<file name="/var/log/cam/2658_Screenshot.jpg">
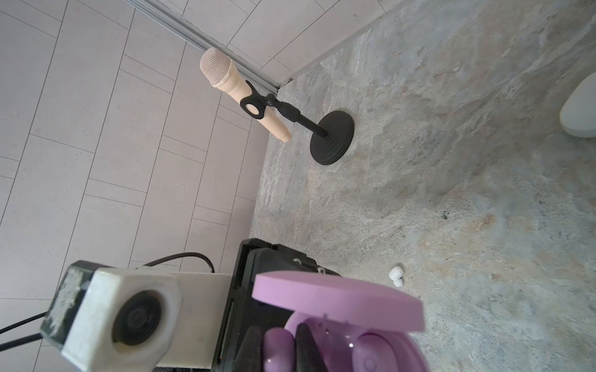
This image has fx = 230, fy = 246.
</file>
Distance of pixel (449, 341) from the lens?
29.6 centimetres

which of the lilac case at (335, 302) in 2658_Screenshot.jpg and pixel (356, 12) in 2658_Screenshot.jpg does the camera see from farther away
Pixel (356, 12) in 2658_Screenshot.jpg

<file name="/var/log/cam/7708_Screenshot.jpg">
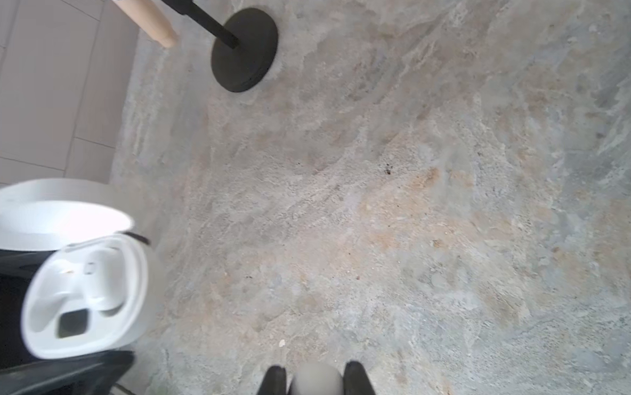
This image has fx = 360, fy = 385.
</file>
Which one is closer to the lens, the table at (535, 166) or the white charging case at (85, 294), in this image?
The white charging case

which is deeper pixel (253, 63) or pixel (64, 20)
Pixel (64, 20)

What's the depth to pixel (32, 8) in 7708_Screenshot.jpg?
57.8 centimetres

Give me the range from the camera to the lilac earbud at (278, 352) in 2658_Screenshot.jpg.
8.6 centimetres

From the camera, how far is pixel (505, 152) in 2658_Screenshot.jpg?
31.2 centimetres

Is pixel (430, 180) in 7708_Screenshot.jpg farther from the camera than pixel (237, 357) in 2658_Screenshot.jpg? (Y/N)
Y

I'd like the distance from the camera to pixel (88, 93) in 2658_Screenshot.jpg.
54.0 centimetres

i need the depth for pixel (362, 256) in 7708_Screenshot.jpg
38.4 centimetres

